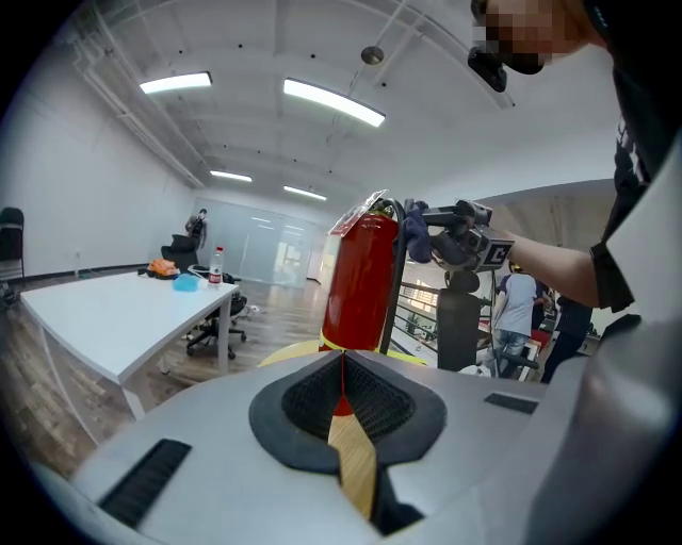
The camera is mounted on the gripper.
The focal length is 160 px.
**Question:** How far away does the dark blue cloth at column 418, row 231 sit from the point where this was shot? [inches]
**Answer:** 9.2 inches.

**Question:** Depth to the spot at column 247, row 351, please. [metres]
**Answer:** 1.435 metres.

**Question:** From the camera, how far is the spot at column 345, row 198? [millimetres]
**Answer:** 5488 millimetres.

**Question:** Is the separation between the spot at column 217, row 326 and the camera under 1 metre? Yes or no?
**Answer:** No.

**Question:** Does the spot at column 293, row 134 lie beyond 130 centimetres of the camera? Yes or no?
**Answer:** Yes.

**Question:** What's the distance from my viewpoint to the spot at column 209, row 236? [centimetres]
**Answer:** 427.7 centimetres.

